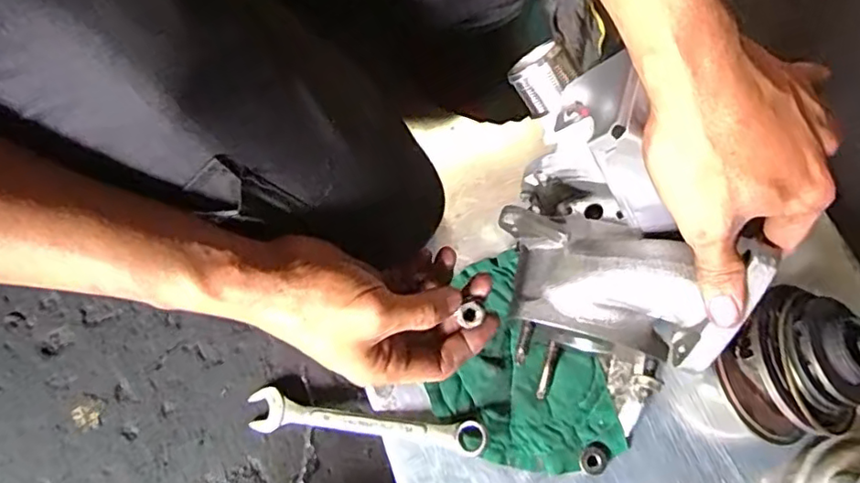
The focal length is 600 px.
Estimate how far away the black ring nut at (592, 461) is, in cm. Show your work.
Opposite edges: (594, 444), (594, 475)
Actual size across the view ≈ 2.3 cm
Size in pixels = 475 - 444 = 31 px
Depth = focal length * actual size / size in pixels = 600 * 2.3 / 31 = 44.5 cm
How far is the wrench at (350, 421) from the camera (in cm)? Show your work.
Opposite edges: (248, 402), (484, 428)
Actual size across the view ≈ 18.9 cm
Size in pixels = sqrt((484 - 248)^2 + (428 - 402)^2) = 237 px
Depth = focal length * actual size / size in pixels = 600 * 18.9 / 237 = 47.8 cm
